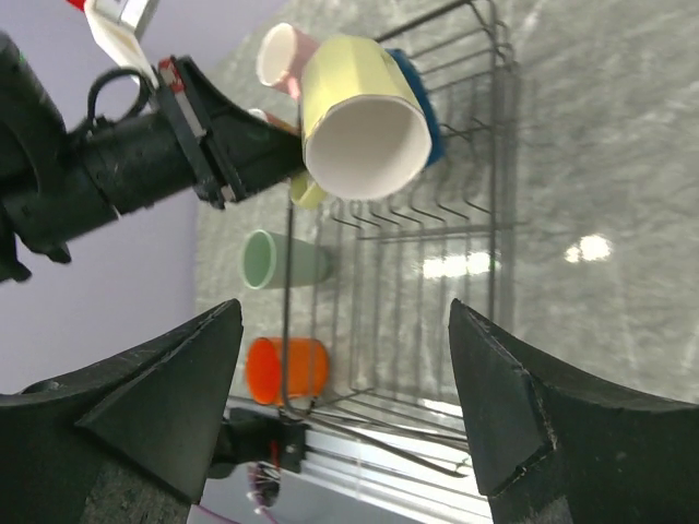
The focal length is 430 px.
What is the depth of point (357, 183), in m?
0.29
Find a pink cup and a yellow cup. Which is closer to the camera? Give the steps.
Pink cup: at (287, 48), depth ≈ 56.2 cm
Yellow cup: at (365, 133), depth ≈ 26.8 cm
Comparison: 26.8 < 56.2
Closer: yellow cup
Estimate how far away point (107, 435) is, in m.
0.07
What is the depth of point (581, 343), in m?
0.38
